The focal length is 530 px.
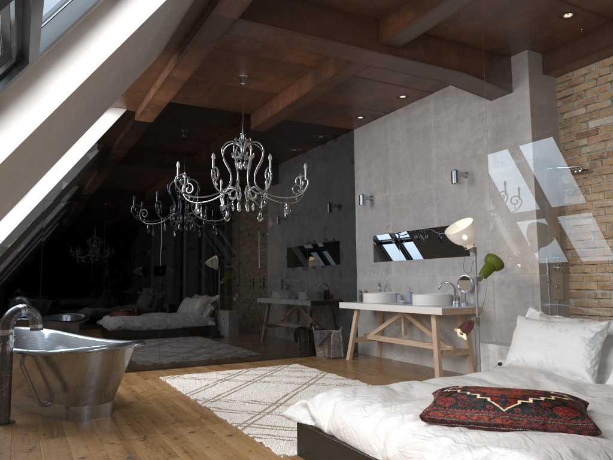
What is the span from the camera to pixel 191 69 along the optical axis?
505 cm

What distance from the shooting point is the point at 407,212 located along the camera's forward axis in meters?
6.94

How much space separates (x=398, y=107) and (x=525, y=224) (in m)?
3.09

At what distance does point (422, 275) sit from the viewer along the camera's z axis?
665 cm

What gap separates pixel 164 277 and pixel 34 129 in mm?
4168

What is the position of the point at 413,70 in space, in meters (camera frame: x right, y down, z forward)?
(1.03, -1.54, 5.12)

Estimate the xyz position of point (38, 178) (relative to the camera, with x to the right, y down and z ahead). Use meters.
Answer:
(-2.12, -0.41, 4.20)

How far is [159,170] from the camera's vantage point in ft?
21.9

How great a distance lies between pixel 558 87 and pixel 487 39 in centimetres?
100

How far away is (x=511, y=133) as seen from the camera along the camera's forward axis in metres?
4.73

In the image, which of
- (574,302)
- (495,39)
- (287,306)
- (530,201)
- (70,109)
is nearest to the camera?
(70,109)

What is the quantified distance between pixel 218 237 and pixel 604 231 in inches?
178

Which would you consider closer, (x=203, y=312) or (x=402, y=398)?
(x=402, y=398)

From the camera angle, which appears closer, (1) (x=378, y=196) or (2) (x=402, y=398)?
(2) (x=402, y=398)

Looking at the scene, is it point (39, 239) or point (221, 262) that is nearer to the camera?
point (39, 239)

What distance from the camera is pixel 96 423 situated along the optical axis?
4.02m

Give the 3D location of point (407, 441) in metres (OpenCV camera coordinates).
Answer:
(0.46, 0.95, 2.40)

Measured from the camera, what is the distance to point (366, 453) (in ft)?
8.61

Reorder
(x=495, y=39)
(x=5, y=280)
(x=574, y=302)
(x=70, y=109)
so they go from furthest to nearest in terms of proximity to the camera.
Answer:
(x=5, y=280) → (x=495, y=39) → (x=574, y=302) → (x=70, y=109)

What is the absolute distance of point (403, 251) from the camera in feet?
22.9

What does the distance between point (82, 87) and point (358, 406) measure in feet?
7.40

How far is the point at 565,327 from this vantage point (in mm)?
3616

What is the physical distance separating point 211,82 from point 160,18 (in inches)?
114
